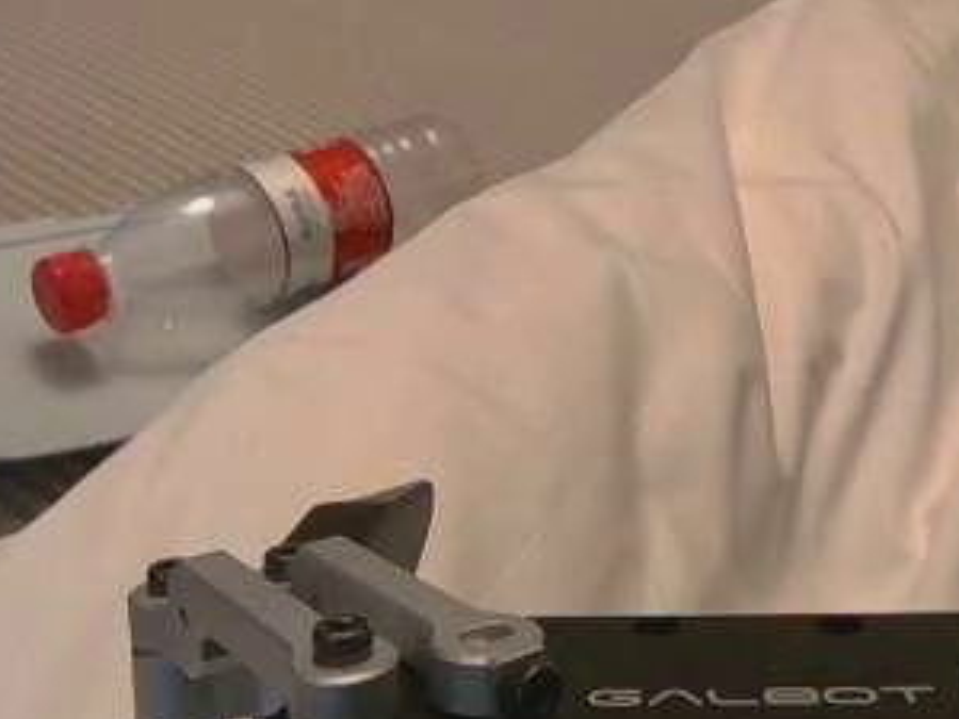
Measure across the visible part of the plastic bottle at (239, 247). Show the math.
True size ≈ 20.3 cm
Endpoints: (77, 335), (458, 131)
Apparent size = √((458 - 77)² + (335 - 131)²) = 432 px
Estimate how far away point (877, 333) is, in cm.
40.1
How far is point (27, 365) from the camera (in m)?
0.502
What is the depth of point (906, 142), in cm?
49.7
